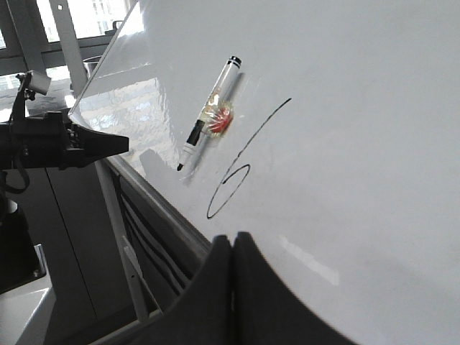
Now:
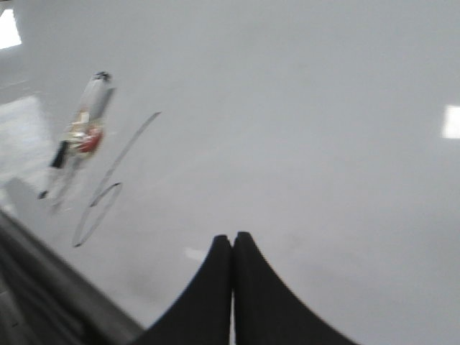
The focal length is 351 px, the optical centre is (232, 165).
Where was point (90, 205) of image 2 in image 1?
[221, 182]
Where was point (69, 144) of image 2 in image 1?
[204, 123]
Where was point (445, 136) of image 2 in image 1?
out of view
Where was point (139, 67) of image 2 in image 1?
[270, 51]
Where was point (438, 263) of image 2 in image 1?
out of view
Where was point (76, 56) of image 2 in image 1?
[207, 40]
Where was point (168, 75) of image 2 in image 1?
[301, 61]
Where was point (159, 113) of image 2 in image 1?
[290, 100]
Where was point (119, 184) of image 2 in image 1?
[248, 166]
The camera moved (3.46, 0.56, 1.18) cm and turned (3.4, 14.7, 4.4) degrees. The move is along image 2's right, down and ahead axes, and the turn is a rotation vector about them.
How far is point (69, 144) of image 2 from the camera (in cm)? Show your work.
Same point in image 1: (204, 123)
Lens distortion: small
Without the rotation = (204, 123) rotated by (-3.4, -14.7, -4.4) degrees = (107, 148)
Parallax in x = 107 - 69 = 38 px
Pixels from centre = 107 - 232 = -125 px
Depth = (focal length · move right - pixels from centre · move ahead) / parallax = (351 · 3.46 - (-125) · 1.18) / 38 = (1214.46 - (-147.5)) / 38 = 1361.96 / 38 = 35.8 cm
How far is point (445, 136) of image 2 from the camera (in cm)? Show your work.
Same point in image 1: out of view, so can't triangulate
Depth by eye ≈ 19.7 cm
